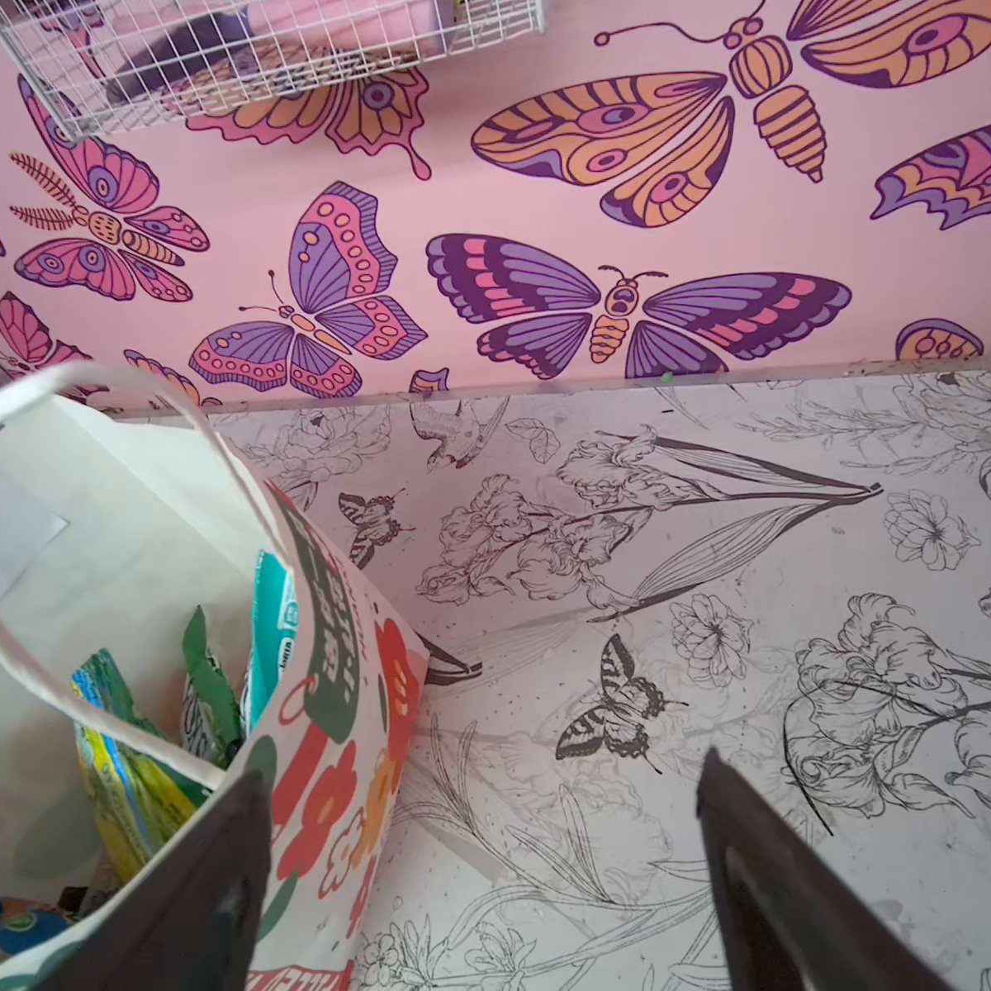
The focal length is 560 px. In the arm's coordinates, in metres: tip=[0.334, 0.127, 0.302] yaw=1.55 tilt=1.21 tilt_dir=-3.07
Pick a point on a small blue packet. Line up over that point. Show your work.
Small blue packet: pixel (3, 922)
Going straight down, the gripper lands at: (599, 951)
Error right in the image ≈ -0.225 m
Error up in the image ≈ 0.002 m
Image right, in the arm's axes = (cos(yaw), sin(yaw)) = (cos(1.55), sin(1.55)) = (0.021, 1.000)
Image up, in the arm's axes = (-sin(yaw), cos(yaw)) = (-1.000, 0.021)
Move = error right · image right + error up · image up = -0.225 · (0.021, 1.000) + 0.002 · (-1.000, 0.021) = (-0.007, -0.225) m
New position = tip + move = (0.334, 0.127) + (-0.007, -0.225) = (0.327, -0.098) m
Distance to move = √((-0.007)² + (-0.225)²) = 0.225 m
Already lined up (within 0.02 m)? 0.225 ≥ 0.02, so no
